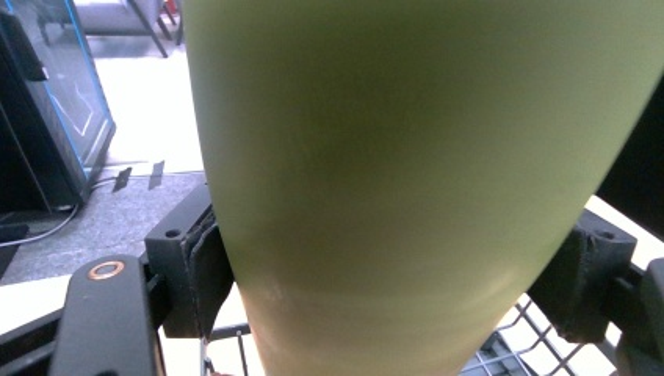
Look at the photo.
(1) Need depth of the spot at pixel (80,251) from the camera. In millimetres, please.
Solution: About 1134 mm.
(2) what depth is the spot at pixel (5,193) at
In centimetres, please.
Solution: About 113.2 cm.
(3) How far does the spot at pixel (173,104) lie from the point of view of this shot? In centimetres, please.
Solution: About 204.9 cm.
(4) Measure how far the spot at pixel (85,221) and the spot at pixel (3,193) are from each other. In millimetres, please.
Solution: About 245 mm.
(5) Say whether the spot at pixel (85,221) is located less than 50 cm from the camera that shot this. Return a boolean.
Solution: False
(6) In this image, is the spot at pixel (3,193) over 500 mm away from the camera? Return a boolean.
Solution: True
